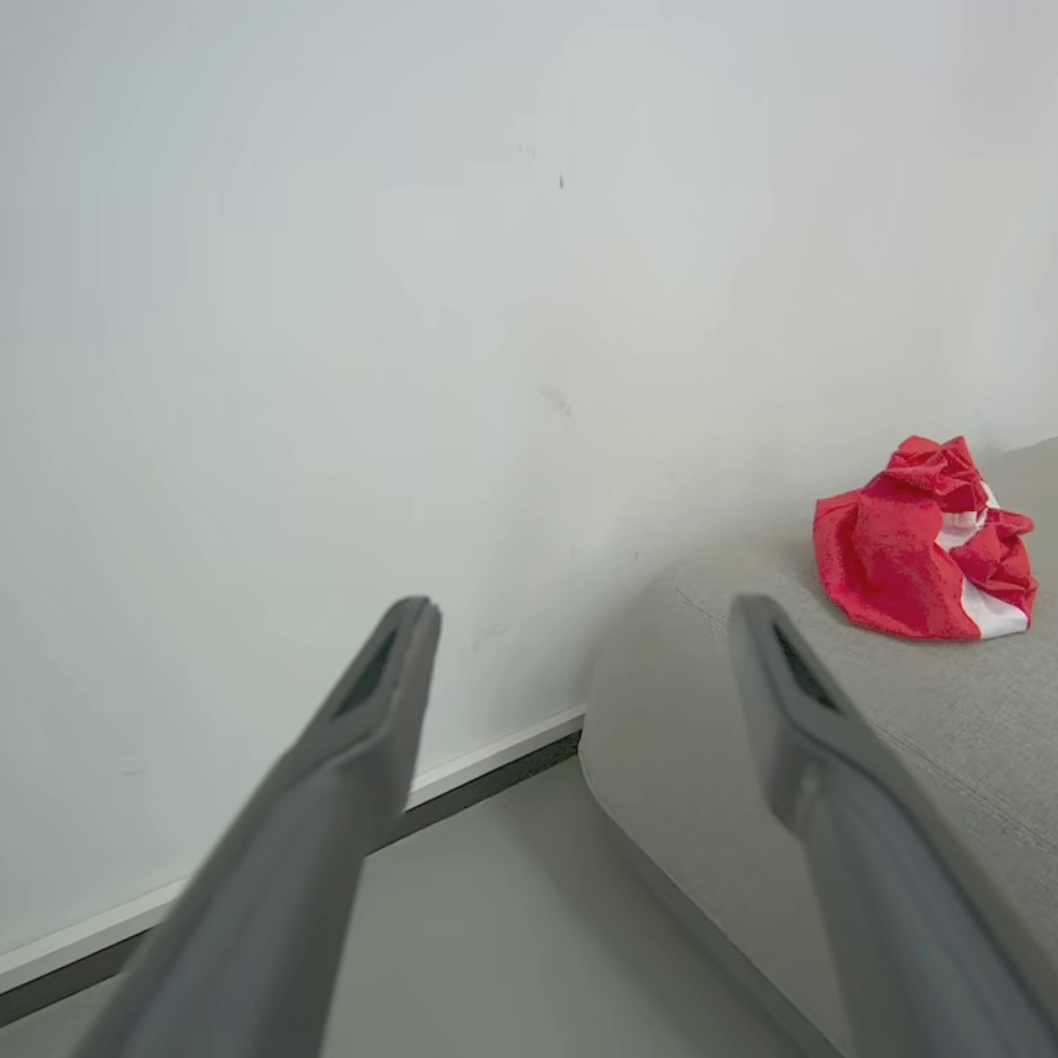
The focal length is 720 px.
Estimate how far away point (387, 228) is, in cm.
45.1
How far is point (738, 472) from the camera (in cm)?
81.6
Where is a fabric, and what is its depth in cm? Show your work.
Location: (920, 553)
Endpoints: (814, 537), (1019, 537)
Span in pixels = 1019 - 814 = 205 px
Real span ≈ 14.8 cm
Depth = focal length · real span / span in pixels = 720 · 14.8 / 205 = 52.0 cm
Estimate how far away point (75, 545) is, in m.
0.42
